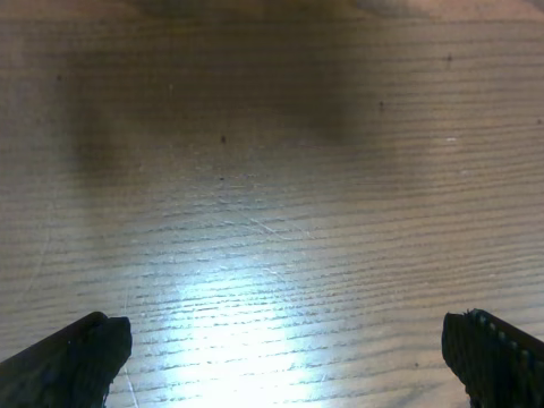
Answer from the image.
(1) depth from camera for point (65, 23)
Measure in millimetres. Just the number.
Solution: 130
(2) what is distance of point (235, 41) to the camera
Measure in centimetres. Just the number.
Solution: 14
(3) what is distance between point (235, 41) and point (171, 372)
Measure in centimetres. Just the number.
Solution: 14
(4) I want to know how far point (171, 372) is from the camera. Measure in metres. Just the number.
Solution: 0.16
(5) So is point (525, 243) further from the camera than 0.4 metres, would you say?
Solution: No
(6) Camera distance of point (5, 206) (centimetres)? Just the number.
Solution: 14
